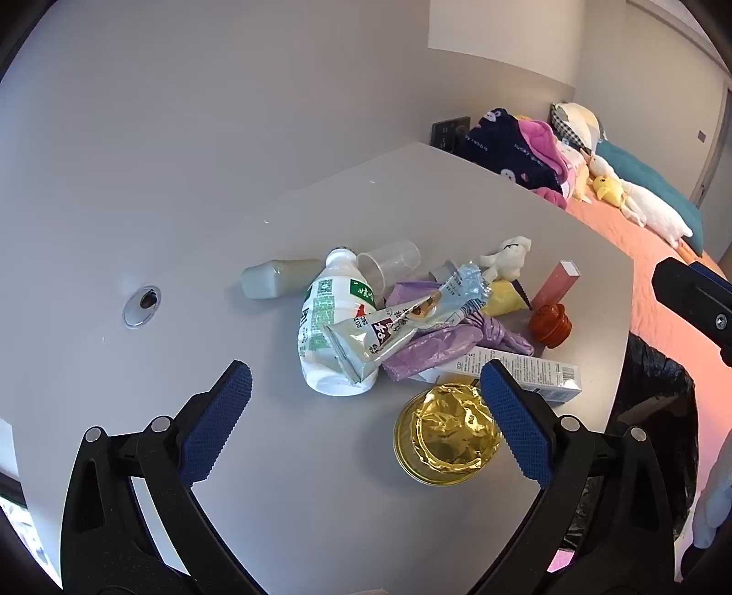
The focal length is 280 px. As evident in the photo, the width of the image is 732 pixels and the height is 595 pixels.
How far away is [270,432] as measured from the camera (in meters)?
0.189

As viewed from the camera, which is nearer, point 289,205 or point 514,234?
point 514,234

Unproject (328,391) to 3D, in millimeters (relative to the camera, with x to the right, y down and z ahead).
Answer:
(-29, 73, 197)

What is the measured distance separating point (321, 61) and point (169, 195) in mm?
262

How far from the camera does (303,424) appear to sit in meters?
0.195

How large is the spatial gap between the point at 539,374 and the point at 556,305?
0.248 ft

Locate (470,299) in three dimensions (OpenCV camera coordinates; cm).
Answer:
(8.3, 0.7, 21.8)

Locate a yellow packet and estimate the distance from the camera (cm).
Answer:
(503,298), 24.7 cm

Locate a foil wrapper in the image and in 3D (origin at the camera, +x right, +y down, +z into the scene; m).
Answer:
(403, 325), at (0.025, 0.024, 0.198)

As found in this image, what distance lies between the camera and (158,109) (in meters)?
0.184

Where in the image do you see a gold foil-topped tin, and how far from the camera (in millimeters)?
(449,435), 159 millimeters

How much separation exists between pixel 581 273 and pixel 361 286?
0.983 feet

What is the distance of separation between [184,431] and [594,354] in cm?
33.8

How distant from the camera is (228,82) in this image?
0.733ft

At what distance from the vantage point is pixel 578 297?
0.895 feet

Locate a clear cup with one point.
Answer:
(389, 266)

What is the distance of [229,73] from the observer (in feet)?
0.712

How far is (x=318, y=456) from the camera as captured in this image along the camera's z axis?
0.180 metres

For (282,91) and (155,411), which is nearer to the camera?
(155,411)

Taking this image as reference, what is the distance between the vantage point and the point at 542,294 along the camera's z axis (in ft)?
0.814

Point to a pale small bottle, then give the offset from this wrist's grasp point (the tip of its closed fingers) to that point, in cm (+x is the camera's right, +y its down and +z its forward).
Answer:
[279,279], offset (-7.6, -4.5, 10.6)

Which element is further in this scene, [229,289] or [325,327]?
[229,289]

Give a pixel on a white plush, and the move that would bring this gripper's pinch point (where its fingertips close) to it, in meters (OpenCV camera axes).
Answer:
[508, 259], offset (0.146, -0.068, 0.136)
